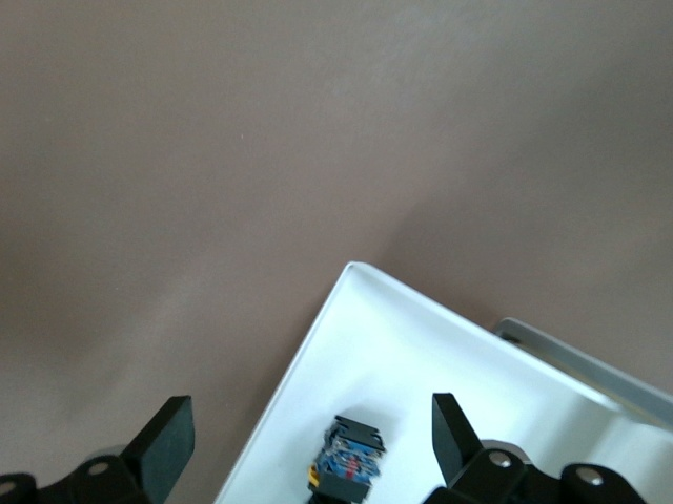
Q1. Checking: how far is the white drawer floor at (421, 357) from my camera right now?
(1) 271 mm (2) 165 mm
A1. 1

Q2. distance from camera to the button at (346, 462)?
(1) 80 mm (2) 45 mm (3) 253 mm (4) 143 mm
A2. 3

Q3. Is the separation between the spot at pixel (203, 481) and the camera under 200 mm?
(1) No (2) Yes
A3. 1

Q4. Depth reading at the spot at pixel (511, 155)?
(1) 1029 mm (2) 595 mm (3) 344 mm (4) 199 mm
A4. 3

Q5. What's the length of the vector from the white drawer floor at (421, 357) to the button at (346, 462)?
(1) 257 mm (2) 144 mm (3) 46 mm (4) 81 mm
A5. 4

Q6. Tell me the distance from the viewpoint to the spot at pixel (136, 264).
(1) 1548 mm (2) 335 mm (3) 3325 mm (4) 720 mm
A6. 2

